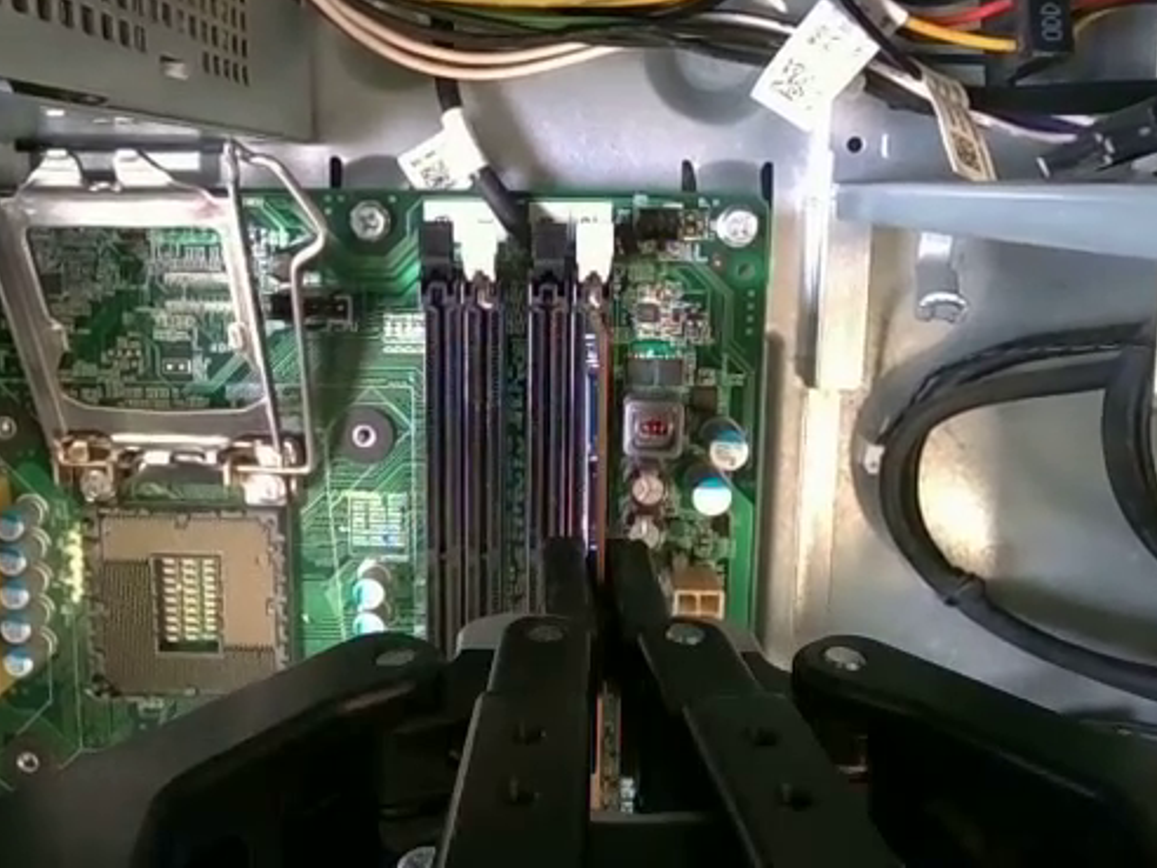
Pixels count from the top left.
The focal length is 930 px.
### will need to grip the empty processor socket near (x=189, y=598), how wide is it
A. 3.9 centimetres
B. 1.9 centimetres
A.

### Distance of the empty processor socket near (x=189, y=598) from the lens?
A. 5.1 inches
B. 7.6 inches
B.

